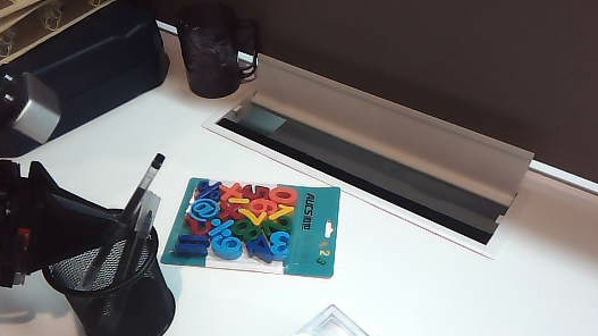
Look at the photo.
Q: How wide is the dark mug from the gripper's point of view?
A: about 10.1 centimeters
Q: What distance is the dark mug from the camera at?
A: about 65.7 centimeters
